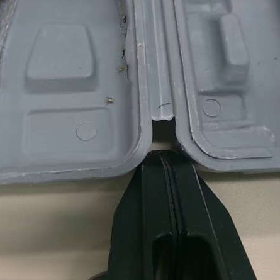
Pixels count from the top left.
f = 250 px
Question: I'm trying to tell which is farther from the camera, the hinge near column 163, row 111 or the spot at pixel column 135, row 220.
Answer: The hinge near column 163, row 111

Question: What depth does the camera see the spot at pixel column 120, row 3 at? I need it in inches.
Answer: 4.0 inches

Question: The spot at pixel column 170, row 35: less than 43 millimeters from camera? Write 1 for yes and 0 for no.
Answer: 0

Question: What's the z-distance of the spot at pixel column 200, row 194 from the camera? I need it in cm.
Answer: 6.7 centimeters

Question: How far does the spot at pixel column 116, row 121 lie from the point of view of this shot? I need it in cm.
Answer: 9.4 centimeters

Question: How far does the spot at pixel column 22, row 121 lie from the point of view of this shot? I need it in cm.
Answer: 9.4 centimeters

